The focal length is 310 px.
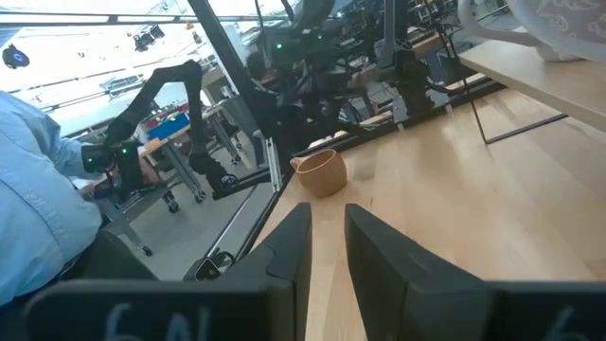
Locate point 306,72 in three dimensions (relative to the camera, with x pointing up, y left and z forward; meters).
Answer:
(0.193, -0.007, 0.603)

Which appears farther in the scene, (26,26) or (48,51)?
(48,51)

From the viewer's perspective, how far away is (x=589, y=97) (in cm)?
17.5

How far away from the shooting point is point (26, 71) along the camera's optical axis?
3411mm

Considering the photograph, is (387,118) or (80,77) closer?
(387,118)

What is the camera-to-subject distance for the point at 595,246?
0.253 meters

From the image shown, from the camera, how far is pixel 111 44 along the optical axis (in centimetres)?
383.8

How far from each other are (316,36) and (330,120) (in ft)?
0.540

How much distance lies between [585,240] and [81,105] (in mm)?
4668

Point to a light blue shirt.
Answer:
(43,208)

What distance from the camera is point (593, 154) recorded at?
1.137ft

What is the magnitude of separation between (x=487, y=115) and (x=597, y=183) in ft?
0.907

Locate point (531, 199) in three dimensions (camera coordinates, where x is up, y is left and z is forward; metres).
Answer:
(-0.032, -0.251, 0.334)

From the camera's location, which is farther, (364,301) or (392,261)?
(364,301)

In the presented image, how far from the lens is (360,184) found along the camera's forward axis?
57.0 centimetres

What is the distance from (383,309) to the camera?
0.246ft

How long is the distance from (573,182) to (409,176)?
214mm

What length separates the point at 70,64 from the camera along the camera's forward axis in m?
3.652
